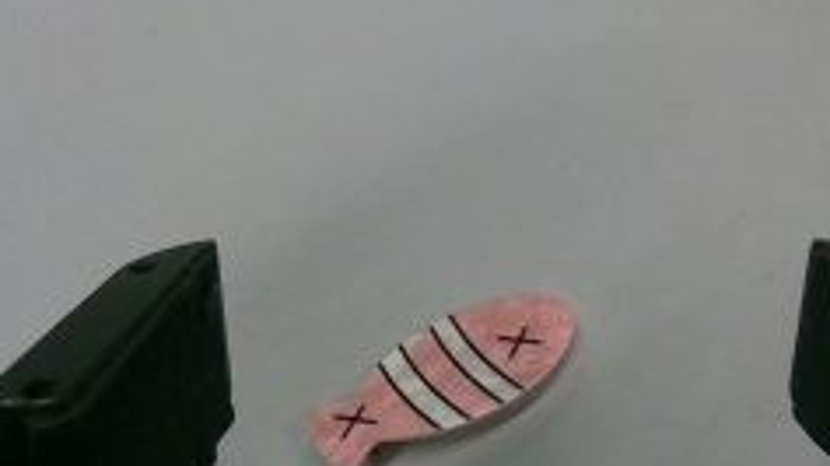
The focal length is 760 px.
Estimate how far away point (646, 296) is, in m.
0.16
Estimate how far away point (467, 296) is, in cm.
16.8
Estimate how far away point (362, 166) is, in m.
0.19
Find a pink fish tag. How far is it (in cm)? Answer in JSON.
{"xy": [481, 359], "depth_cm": 15.6}
